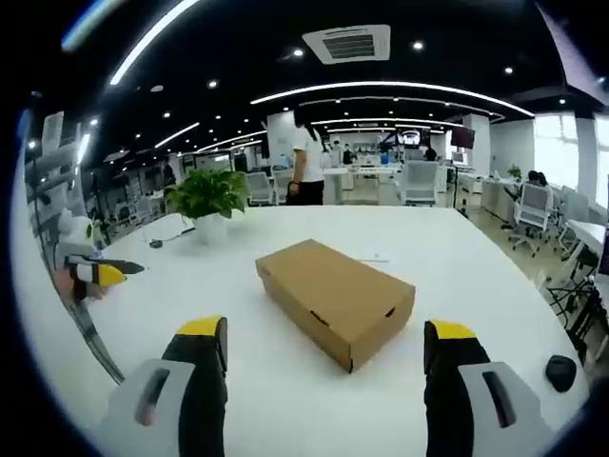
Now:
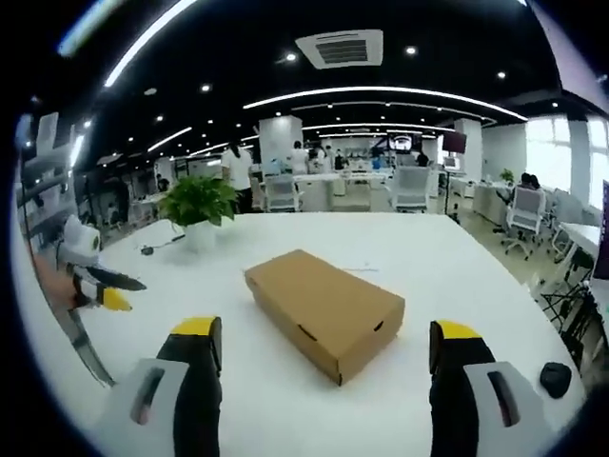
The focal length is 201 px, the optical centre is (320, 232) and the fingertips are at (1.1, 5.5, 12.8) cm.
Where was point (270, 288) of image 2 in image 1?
[282, 276]
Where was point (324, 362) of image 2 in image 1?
[336, 348]
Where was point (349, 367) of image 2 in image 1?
[361, 353]
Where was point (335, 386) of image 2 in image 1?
[345, 372]
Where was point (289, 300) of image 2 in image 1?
[302, 287]
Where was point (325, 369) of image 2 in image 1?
[336, 356]
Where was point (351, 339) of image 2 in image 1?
[363, 325]
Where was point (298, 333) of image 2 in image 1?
[310, 320]
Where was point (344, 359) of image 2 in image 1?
[357, 344]
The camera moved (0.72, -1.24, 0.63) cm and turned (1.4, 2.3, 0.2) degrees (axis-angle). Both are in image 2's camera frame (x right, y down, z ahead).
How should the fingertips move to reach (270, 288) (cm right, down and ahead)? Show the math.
Match in image 1: (282, 276)
Lens distortion: small
With the camera's turn undone = (282, 276) rotated by (-1.4, -2.3, -0.2) degrees = (273, 282)
Parallax in y = 282 - 288 = -6 px, too small to triangulate
Depth by eye ≈ 35.2 cm
Right of the camera ≈ -9.1 cm
Down from the camera ≈ 10.3 cm
From the fingertips = (right, down, depth) - fingertips = (-9.1, 10.3, 35.2) - (1.1, 5.5, 12.8) = (-10.2, 4.8, 22.4) cm
Between the fingers? no
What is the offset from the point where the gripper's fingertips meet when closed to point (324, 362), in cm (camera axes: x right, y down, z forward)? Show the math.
Match in image 1: (336, 348)
Lens distortion: too large to triangulate
Depth by eye ≈ 23.7 cm
Right of the camera ≈ 0.6 cm
Down from the camera ≈ 18.0 cm
From the fingertips = (right, down, depth) - fingertips = (0.6, 18.0, 23.7) - (1.1, 5.5, 12.8) = (-0.5, 12.5, 10.9) cm
Between the fingers? no
